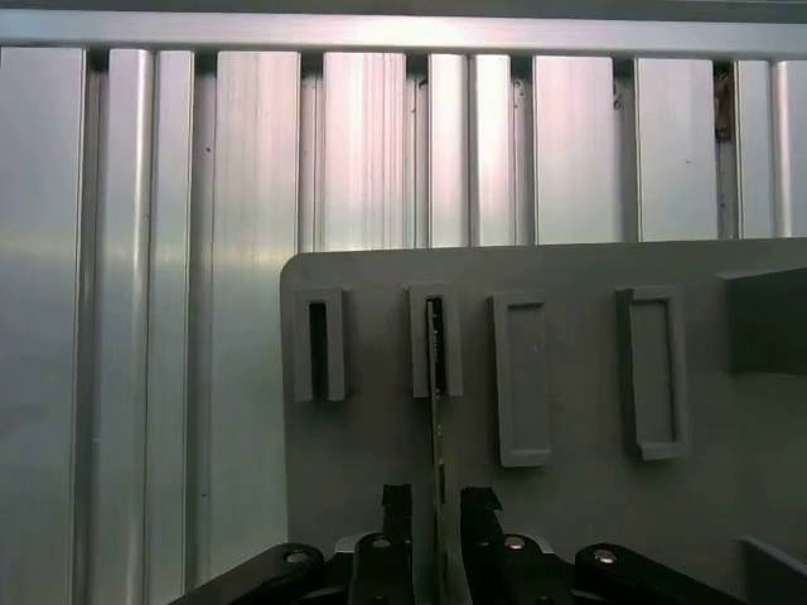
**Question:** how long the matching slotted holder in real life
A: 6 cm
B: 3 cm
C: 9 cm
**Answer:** B: 3 cm

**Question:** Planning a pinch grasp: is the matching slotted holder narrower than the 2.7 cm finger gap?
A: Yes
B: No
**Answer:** A: Yes

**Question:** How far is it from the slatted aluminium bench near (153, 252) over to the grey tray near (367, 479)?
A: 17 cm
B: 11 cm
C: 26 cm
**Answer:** B: 11 cm

